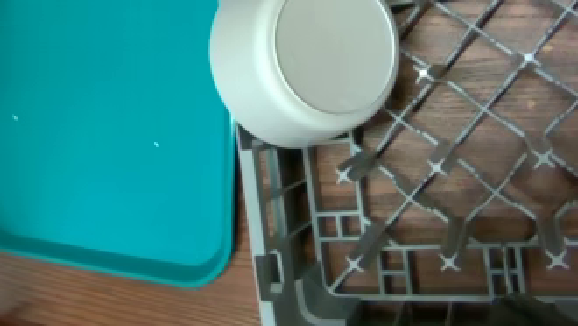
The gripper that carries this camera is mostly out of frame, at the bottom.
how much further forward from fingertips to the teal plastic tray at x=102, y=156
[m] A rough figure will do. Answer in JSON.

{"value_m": 0.39}

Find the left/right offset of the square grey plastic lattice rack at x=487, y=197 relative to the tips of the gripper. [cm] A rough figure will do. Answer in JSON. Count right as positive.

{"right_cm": 18}

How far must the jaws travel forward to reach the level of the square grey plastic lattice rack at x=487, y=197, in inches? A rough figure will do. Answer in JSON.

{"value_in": 10}

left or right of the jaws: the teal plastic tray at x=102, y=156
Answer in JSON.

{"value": "left"}

